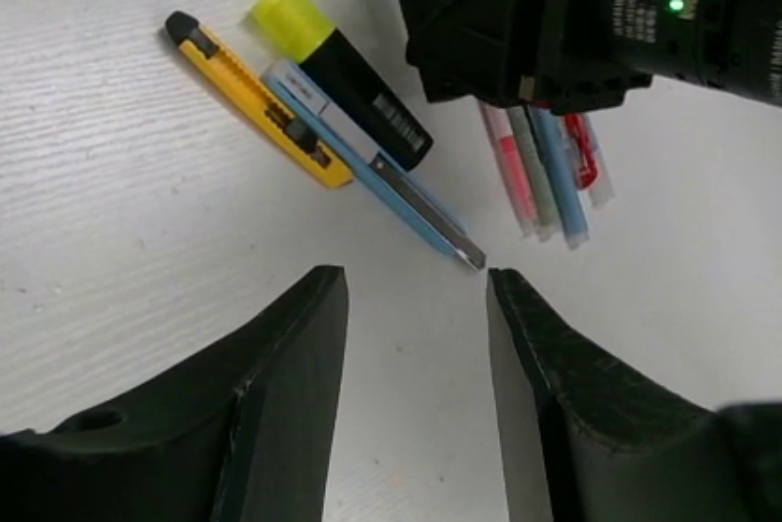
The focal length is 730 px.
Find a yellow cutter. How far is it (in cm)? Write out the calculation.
Location: (195, 40)
Endpoints: (170, 16), (341, 184)
Apparent size = √((341 − 170)² + (184 − 16)²) = 240 px
Real size ≈ 10.0 cm
Distance from the camera = focal length × real size ÷ apparent size = 730 × 10.0 ÷ 240 = 30.4 cm
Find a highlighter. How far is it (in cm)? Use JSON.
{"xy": [285, 14], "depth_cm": 32.3}
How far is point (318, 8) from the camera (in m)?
0.352
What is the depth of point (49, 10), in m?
0.280
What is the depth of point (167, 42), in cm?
30.5
